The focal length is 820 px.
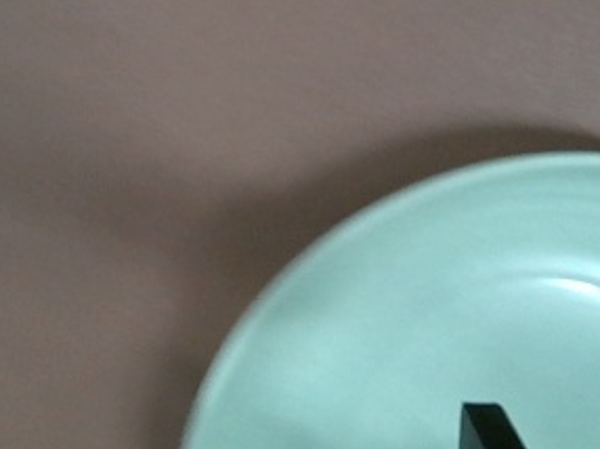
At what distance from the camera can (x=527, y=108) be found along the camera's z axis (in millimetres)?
226

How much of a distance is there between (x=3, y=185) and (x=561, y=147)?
0.156 metres

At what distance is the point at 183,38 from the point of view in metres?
0.215

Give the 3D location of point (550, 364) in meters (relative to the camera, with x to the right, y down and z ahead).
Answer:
(0.071, 0.039, 0.239)

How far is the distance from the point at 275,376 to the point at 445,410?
50mm

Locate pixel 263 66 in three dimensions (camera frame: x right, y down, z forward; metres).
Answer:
(-0.010, -0.043, 0.218)

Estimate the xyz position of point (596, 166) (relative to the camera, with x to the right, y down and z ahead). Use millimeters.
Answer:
(76, -15, 209)

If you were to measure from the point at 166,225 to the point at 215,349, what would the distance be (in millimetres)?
39

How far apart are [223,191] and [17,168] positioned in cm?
5.7

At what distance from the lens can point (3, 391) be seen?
23.6 centimetres

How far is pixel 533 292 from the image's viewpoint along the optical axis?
23.3 centimetres

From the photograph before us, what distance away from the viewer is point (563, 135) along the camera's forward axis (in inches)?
8.98

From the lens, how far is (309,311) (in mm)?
227

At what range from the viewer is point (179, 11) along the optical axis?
0.213 metres

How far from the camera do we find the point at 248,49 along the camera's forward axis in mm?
217

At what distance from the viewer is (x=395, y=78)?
221 mm

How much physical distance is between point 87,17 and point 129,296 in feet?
0.258
